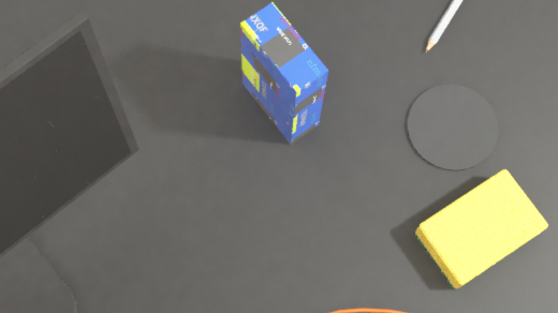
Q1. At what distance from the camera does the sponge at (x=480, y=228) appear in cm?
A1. About 99.8 cm.

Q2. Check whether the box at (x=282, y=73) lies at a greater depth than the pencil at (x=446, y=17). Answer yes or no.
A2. no

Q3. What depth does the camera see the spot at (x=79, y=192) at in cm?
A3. I'd estimate 94.9 cm.

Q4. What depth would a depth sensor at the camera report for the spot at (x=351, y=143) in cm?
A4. Roughly 106.0 cm from the viewpoint.

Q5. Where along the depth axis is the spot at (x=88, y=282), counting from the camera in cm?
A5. Around 100.8 cm.

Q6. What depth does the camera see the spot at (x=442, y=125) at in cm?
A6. Looks like 106.4 cm.

